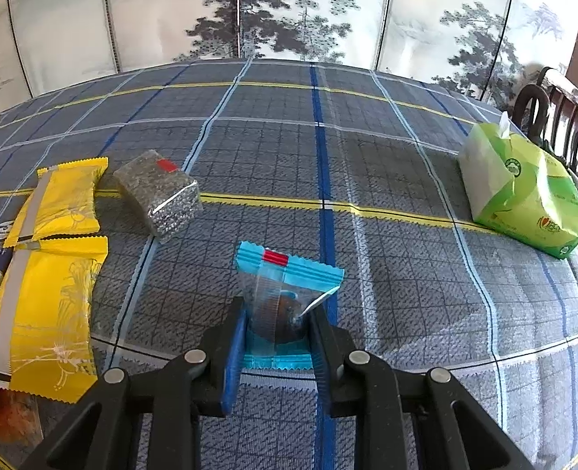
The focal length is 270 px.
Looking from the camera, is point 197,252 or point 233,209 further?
point 233,209

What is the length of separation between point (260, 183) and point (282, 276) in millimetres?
103

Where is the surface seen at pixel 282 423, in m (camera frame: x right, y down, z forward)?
(-0.002, 0.080, 0.095)

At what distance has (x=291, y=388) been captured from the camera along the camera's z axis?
0.105m

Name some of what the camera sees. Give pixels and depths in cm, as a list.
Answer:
- blue packet (286, 281): 9.8 cm

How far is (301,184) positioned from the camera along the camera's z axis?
0.188 meters

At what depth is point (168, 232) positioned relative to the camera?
0.490ft

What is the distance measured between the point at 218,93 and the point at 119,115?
0.407ft

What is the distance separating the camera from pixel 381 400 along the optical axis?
0.058 meters

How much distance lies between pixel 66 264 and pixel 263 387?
0.122 m

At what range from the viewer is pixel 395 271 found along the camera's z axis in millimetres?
147

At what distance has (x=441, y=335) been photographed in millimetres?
122

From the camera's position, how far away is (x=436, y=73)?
78.8cm

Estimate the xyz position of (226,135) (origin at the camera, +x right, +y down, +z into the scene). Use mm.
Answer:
(-55, -88, 224)

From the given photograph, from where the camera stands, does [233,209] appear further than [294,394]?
Yes

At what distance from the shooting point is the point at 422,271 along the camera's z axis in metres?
0.148

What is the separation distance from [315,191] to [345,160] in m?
0.050

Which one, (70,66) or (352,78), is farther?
(70,66)
